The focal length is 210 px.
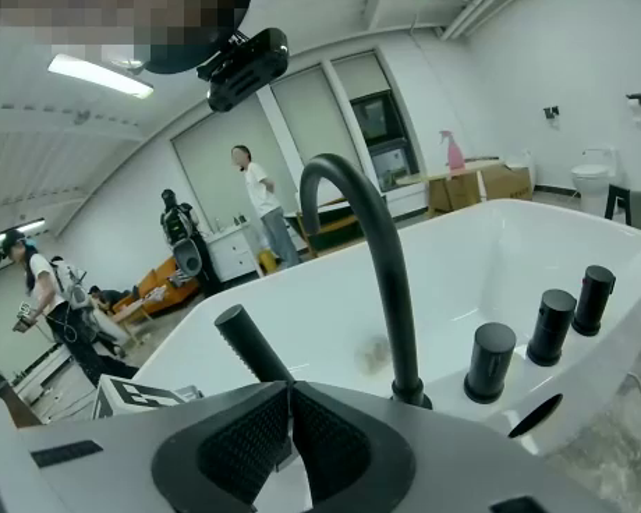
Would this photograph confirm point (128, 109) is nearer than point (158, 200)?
Yes

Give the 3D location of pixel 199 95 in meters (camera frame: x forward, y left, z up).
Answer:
(2.206, 1.521, 2.196)

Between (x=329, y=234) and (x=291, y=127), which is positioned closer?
(x=329, y=234)

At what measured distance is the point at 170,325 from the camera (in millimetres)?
2198

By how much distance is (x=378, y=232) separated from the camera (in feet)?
0.520

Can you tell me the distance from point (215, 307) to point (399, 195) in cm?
288.3

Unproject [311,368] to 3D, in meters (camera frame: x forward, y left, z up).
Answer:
(0.849, 0.033, -0.493)

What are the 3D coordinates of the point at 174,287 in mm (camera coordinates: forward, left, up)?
(2569, 2071, -416)

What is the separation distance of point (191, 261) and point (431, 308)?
2.497m

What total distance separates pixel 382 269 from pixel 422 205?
10.796ft

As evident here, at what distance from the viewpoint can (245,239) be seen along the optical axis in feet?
8.576

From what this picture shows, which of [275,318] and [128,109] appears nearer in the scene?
[275,318]

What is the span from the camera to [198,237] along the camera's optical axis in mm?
2431

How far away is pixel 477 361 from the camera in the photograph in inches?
6.96

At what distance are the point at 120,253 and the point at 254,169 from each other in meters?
3.220

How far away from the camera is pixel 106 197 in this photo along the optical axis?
262.5 cm

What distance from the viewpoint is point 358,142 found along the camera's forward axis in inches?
106.01

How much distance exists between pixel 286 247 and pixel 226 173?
158.7 centimetres

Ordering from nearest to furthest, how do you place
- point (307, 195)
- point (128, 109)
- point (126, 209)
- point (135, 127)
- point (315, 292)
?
point (307, 195)
point (315, 292)
point (128, 109)
point (135, 127)
point (126, 209)

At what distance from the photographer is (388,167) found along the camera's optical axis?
2.946 meters

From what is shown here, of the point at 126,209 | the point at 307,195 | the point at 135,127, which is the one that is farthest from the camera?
the point at 126,209

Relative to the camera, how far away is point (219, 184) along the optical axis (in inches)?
111.66

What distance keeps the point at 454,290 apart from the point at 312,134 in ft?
8.968
